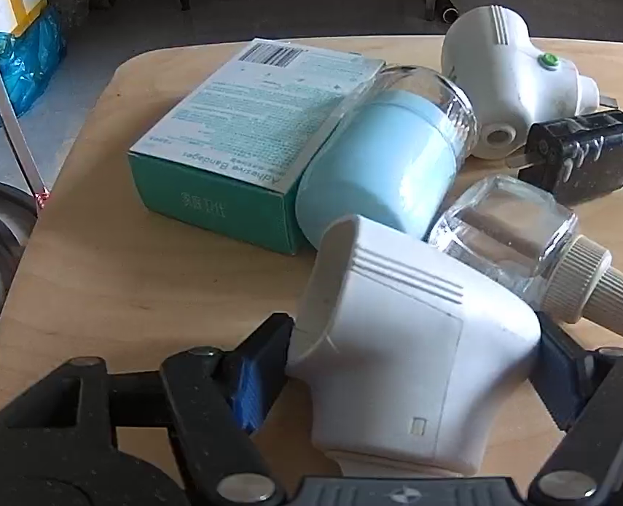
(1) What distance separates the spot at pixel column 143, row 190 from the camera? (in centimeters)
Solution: Approximately 20.9 cm.
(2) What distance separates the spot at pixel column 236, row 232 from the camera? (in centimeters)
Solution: Approximately 19.9 cm.
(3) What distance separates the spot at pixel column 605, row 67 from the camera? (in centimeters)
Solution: Approximately 27.7 cm.
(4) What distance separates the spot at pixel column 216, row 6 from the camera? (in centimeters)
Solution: Approximately 121.2 cm.
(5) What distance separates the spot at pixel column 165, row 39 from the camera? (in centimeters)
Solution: Approximately 112.0 cm.
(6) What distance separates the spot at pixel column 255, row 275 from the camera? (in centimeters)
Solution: Approximately 19.1 cm.
